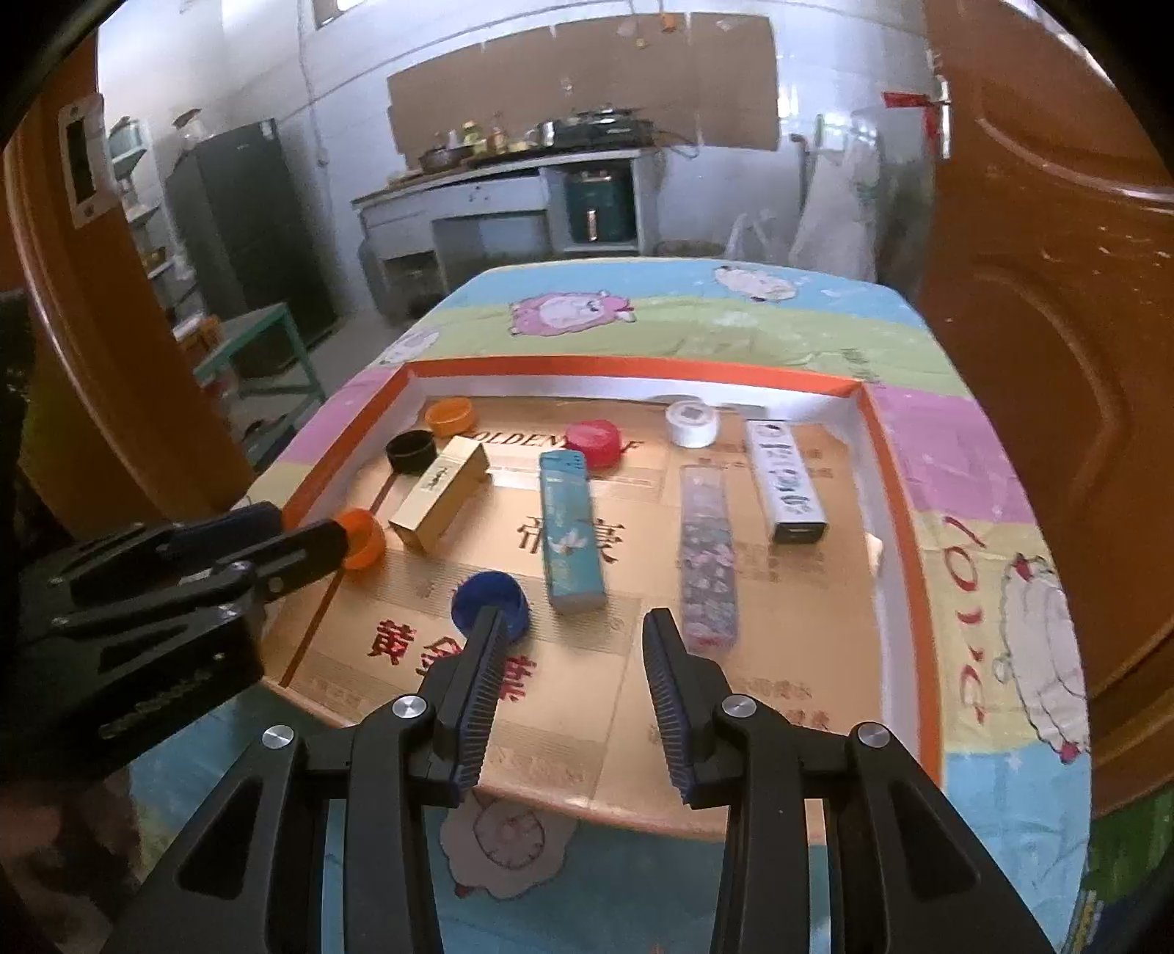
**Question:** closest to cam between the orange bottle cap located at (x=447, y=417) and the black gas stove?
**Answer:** The orange bottle cap is closer to the camera.

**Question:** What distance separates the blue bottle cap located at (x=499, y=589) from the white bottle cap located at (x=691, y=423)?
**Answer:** I get 0.134 m.

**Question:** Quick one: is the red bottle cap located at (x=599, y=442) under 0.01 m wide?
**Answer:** no

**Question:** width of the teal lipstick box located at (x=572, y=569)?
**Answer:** 0.022 m wide.

